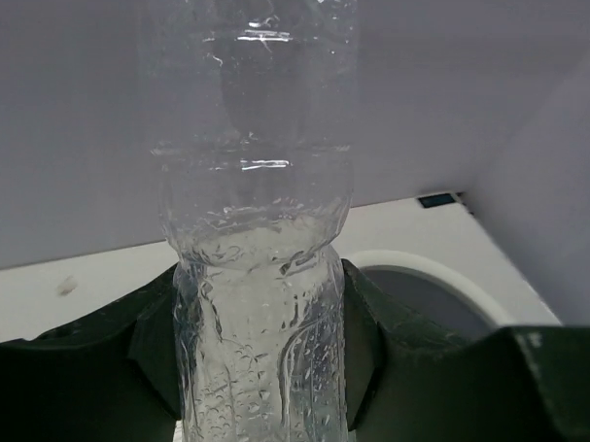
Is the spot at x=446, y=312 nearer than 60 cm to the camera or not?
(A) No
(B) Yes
(B)
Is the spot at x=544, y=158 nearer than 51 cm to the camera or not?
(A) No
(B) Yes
(A)
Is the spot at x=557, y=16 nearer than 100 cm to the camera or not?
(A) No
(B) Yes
(B)
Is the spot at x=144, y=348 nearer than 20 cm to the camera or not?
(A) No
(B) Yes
(B)
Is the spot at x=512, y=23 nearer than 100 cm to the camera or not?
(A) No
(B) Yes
(B)
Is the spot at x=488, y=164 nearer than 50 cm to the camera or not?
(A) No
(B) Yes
(A)
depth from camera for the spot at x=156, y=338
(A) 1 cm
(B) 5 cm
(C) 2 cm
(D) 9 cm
(D)
